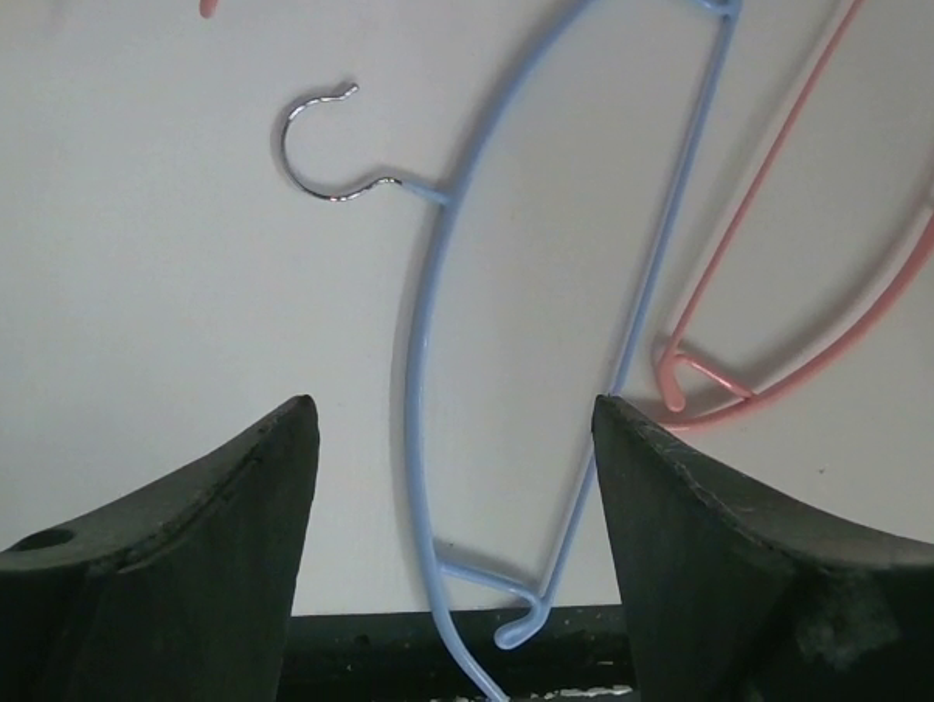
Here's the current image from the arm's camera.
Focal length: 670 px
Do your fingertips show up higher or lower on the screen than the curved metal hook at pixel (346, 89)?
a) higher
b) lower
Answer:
b
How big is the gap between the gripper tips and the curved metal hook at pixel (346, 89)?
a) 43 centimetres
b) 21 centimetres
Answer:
b
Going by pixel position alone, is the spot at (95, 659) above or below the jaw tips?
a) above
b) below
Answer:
b
